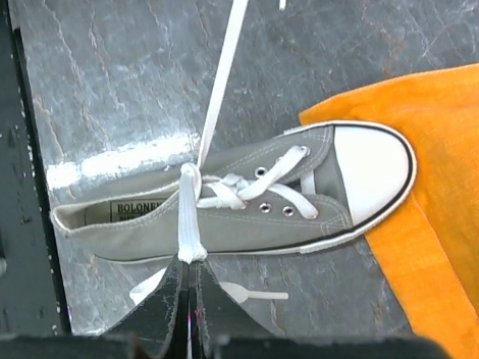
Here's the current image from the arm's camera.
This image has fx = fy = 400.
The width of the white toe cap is 4.7 cm.
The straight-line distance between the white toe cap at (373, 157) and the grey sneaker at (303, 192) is 5.3 cm.
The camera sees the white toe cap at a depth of 27.2 cm.
